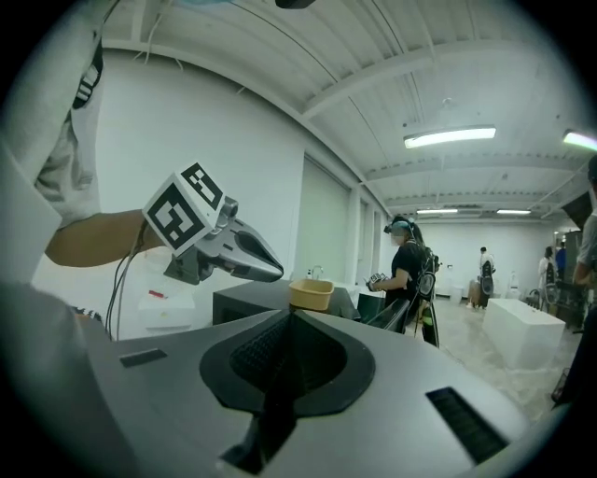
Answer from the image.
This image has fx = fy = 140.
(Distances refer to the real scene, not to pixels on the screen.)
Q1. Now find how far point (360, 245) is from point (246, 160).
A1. 279.0 cm

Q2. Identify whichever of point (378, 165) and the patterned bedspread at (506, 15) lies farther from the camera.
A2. not in view

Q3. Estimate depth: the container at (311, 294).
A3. 31.4 cm

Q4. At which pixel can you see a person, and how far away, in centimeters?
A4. (409, 265), 91.6 cm

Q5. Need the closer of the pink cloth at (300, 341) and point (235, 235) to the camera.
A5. no pink cloth in view

